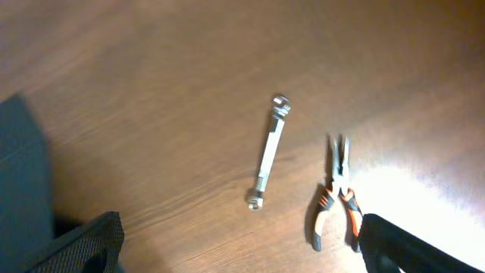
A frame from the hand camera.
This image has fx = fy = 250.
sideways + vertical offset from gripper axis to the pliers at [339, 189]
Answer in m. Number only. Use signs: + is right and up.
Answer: (0.142, -0.148)
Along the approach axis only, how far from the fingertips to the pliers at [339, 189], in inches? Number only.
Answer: 8.7
